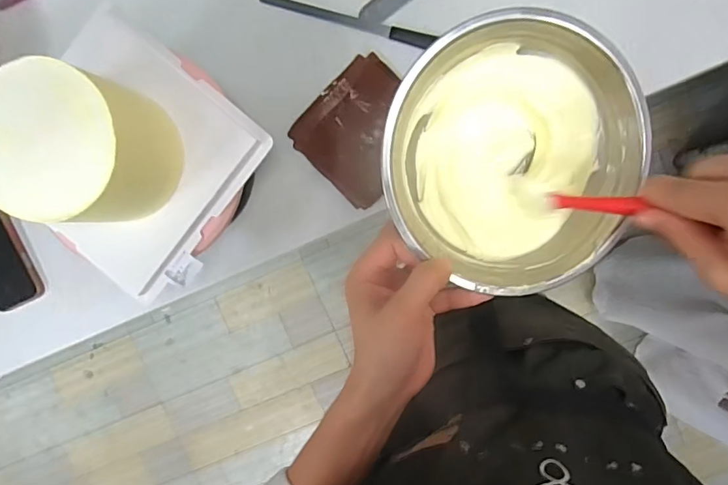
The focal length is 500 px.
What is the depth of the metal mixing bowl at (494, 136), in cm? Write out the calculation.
Endpoints: (519, 7), (519, 295)
Physical size: about 21.3 cm
Size in pixels = 295 - 7 = 288 px
Distance = focal length * physical size / size in pixels = 500 * 21.3 / 288 = 37.0 cm
